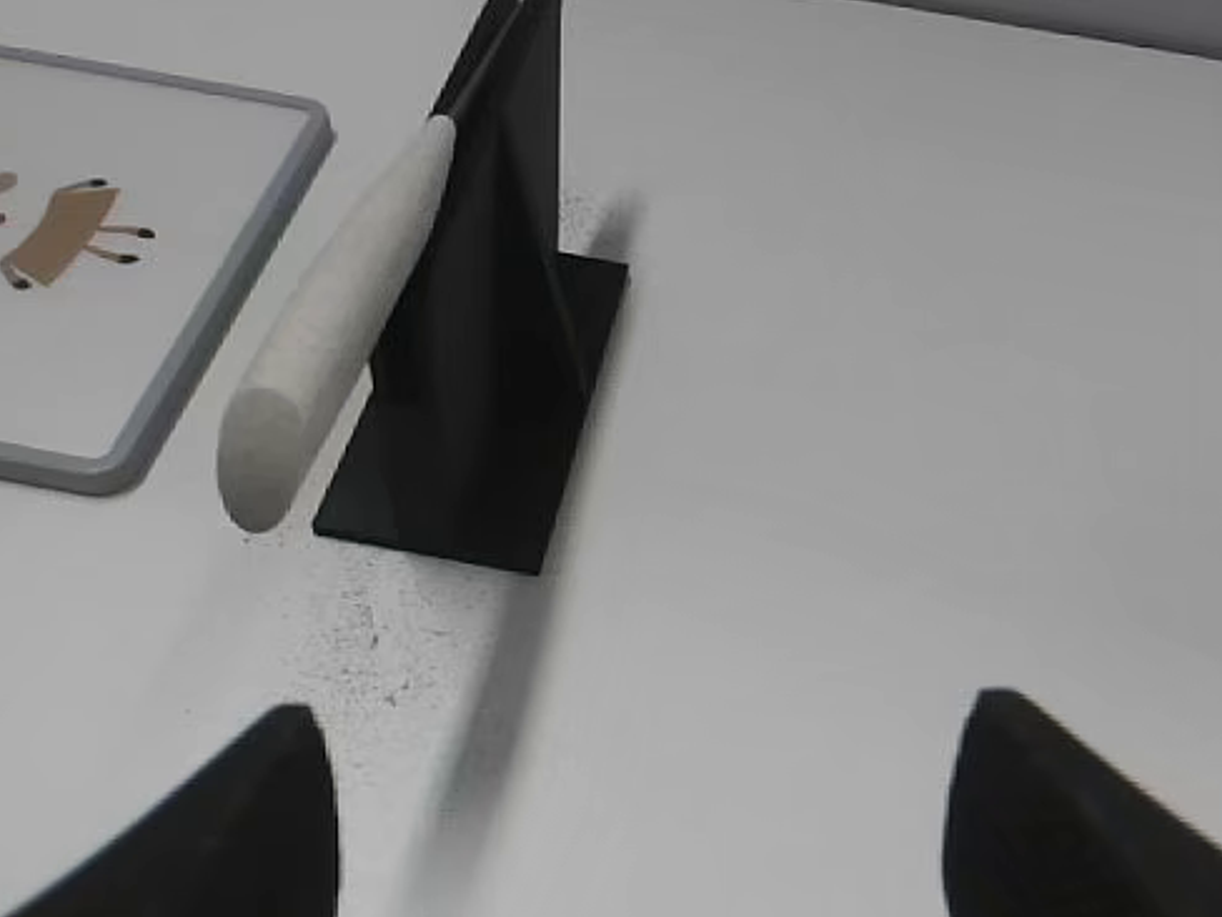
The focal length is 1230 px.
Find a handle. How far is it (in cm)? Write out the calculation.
Position in the image: (284, 412)
Endpoints: (293, 294), (375, 338)
Size in the image = √((375 - 293)² + (338 - 294)²) = 93 px
Real size ≈ 2.0 cm
Distance from the camera = focal length × real size / size in the image = 1230 × 2.0 / 93 = 26.5 cm
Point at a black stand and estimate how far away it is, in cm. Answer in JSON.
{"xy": [489, 357], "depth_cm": 40.8}
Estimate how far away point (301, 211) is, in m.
0.52
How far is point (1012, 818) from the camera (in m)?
0.10
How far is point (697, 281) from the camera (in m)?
0.51
